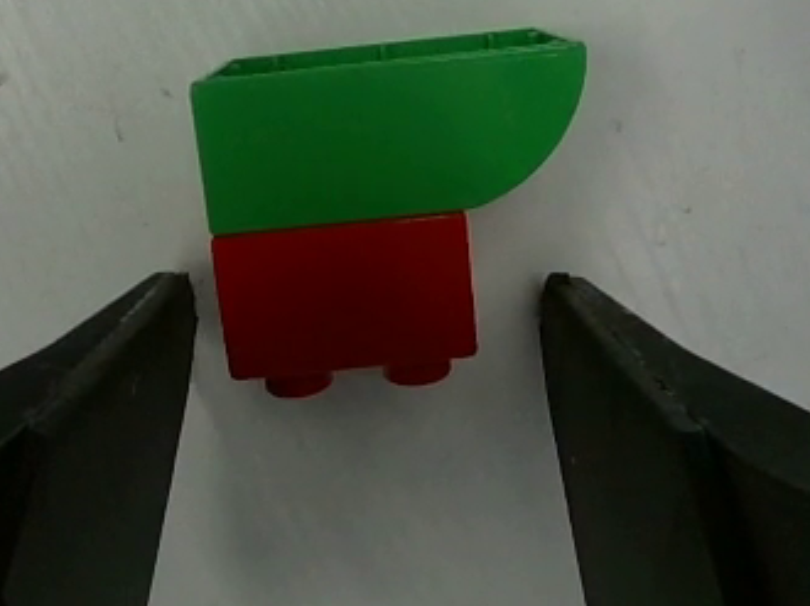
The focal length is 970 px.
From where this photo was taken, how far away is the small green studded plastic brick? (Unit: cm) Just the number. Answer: 11.4
